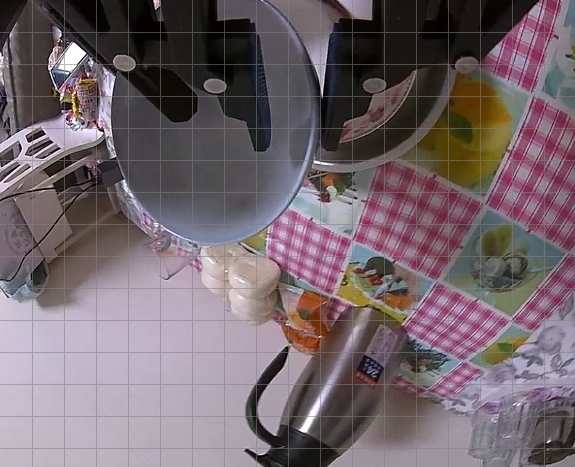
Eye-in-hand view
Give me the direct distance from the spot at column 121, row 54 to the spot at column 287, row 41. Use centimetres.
6.5 centimeters
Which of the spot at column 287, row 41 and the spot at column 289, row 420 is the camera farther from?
the spot at column 289, row 420
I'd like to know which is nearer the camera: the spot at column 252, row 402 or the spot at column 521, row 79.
the spot at column 521, row 79
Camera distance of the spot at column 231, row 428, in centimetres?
46.2 centimeters
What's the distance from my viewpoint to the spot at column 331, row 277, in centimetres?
44.2 centimeters
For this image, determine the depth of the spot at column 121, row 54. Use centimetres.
6.0 centimeters
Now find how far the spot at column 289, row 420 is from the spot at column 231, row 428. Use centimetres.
19.8 centimeters
